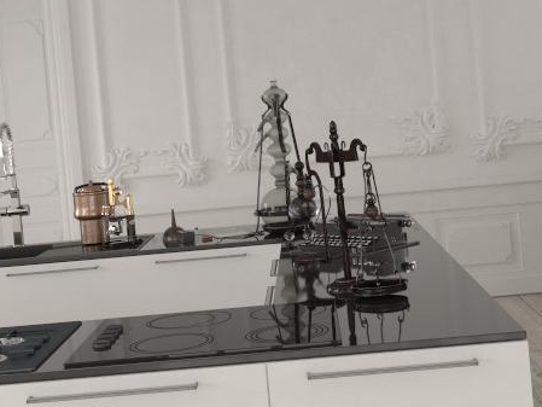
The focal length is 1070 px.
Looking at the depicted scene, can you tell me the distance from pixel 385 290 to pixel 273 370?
59cm

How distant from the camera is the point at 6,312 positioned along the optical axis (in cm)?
447

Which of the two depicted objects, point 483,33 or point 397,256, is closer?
point 397,256

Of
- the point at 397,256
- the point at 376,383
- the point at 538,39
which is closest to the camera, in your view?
the point at 376,383

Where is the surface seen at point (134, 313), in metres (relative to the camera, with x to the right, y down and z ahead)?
(-0.56, 0.45, 4.45)

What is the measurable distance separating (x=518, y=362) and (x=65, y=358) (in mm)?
1031

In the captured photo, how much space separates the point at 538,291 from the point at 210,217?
2.30 meters

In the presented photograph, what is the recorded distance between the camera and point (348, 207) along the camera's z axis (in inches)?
287

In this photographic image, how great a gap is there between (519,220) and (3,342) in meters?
5.13

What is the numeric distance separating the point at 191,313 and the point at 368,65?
181 inches

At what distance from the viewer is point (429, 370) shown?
2369 mm

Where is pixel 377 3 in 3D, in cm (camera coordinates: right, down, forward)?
(73, -137, 719)

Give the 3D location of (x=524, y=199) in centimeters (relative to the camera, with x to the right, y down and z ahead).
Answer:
(173, -3, 726)

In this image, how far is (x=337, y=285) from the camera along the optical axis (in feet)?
10.1

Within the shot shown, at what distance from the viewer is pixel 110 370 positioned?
2.40 m

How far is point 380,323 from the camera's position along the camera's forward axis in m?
2.59

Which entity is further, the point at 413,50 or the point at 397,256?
the point at 413,50

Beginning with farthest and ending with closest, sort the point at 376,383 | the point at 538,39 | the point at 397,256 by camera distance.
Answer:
1. the point at 538,39
2. the point at 397,256
3. the point at 376,383

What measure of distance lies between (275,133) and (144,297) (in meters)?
0.88

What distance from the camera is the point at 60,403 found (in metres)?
2.40

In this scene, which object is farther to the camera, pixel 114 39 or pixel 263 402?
pixel 114 39

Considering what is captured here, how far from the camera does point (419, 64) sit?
722 cm

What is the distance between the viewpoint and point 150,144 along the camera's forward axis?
7325mm
